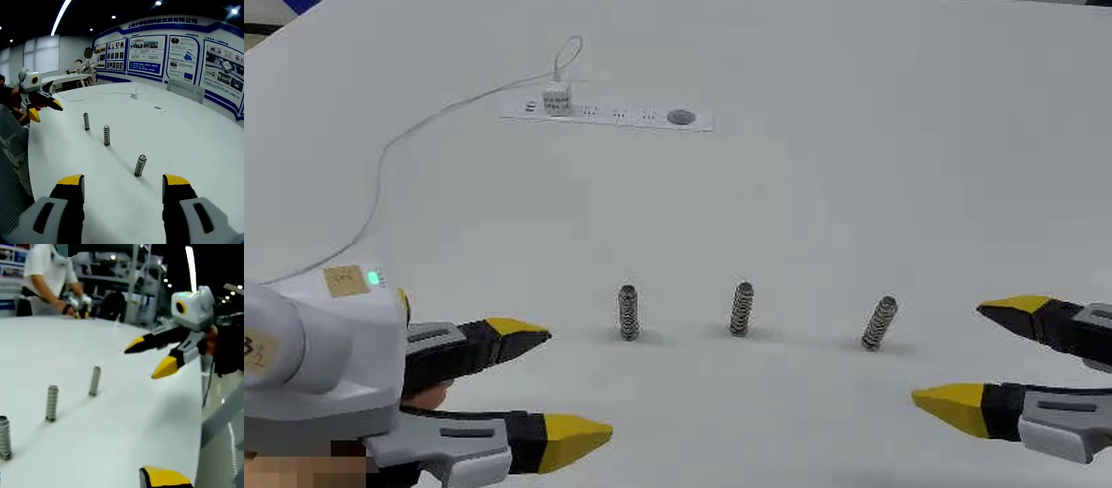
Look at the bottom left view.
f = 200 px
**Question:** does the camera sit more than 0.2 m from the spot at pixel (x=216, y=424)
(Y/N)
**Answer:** Y

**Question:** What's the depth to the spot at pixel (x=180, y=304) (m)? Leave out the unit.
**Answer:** 0.338

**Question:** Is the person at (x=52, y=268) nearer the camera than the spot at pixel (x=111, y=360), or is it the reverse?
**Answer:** spot at pixel (x=111, y=360)

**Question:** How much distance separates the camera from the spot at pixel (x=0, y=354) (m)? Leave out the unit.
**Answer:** 0.468

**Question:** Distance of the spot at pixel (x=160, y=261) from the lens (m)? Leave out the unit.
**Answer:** 3.086

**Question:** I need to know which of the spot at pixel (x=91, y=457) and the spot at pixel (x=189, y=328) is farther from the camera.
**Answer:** spot at pixel (x=189, y=328)

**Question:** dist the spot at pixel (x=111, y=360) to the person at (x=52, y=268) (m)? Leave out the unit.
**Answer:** 1.109

